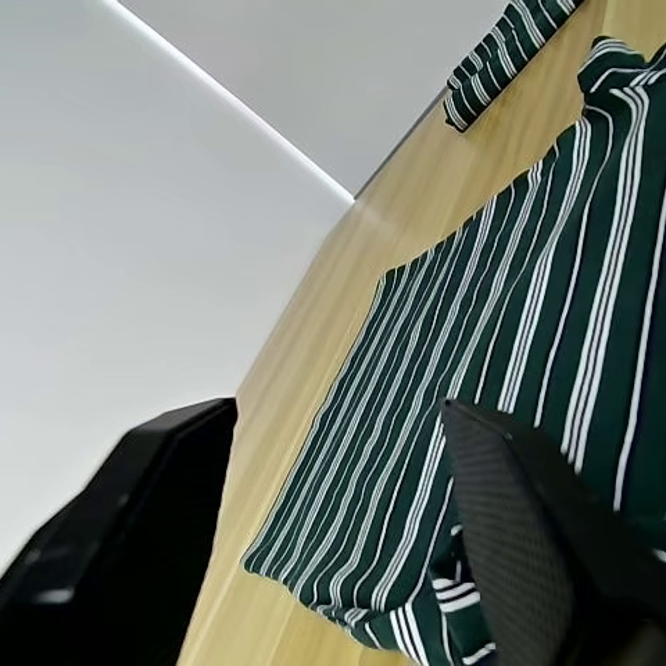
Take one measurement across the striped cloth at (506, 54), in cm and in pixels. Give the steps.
Real size ≈ 5.0 cm
Opposite edges: (486, 36), (522, 68)
Size in the image = √((522 - 486)² + (68 - 36)²) = 48 px
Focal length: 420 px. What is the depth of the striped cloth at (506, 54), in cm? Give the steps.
Depth = focal length · real size / size in the image = 420 · 5.0 / 48 = 43.8 cm
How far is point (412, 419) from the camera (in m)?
0.275
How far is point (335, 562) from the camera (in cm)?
25.9
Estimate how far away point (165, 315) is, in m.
0.707
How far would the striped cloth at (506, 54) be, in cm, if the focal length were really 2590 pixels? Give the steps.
Depth = focal length · real size / size in the image = 2590 · 5.0 / 48 = 269.8 cm
